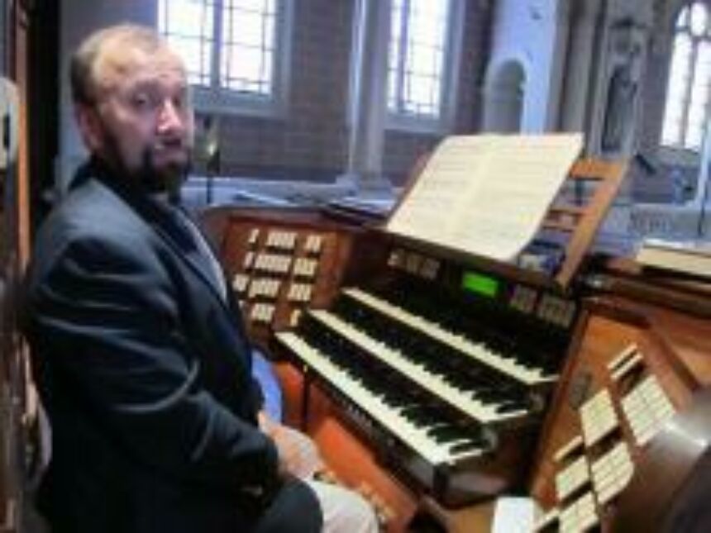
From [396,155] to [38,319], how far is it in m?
9.45

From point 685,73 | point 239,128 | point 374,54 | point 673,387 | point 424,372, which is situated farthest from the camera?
point 685,73

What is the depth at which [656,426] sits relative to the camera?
44.9 inches

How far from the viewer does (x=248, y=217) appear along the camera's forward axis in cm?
281

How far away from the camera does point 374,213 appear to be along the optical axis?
280cm

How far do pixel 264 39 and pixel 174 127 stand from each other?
27.1 feet

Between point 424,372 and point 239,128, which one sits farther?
point 239,128

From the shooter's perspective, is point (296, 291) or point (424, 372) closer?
point (424, 372)

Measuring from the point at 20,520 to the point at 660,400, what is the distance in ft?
3.84

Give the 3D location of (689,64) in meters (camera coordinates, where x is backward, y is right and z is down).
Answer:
(-12.13, 5.28, -3.20)

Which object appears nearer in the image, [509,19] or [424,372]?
[424,372]

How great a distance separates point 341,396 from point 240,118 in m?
7.45

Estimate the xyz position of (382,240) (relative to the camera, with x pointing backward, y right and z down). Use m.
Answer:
(-2.62, 0.09, -0.09)

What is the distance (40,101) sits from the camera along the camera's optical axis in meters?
3.75

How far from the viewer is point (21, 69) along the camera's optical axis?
2.12 metres

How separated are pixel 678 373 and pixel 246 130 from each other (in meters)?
8.45

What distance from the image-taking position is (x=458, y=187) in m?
2.22

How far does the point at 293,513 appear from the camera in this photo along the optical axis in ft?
4.71

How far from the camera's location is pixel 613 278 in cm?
174

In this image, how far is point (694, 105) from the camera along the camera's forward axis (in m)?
12.4

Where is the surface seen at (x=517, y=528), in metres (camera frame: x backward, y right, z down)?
(-1.58, 0.33, 0.54)

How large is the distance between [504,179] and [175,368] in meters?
1.15

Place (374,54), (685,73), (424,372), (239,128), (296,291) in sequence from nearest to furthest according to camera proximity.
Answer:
1. (424,372)
2. (296,291)
3. (374,54)
4. (239,128)
5. (685,73)
